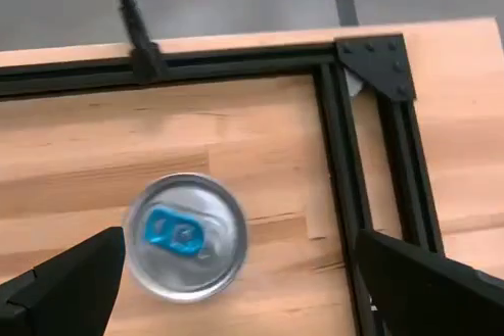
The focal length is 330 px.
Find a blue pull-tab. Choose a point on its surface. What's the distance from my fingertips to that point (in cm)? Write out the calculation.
Where the fingertips would meet: at (249, 240), depth: about 10.9 cm
Blue pull-tab: at (173, 230), depth: about 13.5 cm
Ahead = object depth - fingertip depth = 13.5 - 10.9 = 2.6 cm
Right of the fingertips: about -2.8 cm
Down from the fingertips: about 0.0 cm
Distance = sqrt(ahead^2 + right^2 + down^2) = sqrt(2.6^2 + (-2.8)^2 + 0.0^2) = 3.8 cm
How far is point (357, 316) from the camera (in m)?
0.267
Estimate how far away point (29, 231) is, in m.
0.259
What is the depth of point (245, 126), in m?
0.284
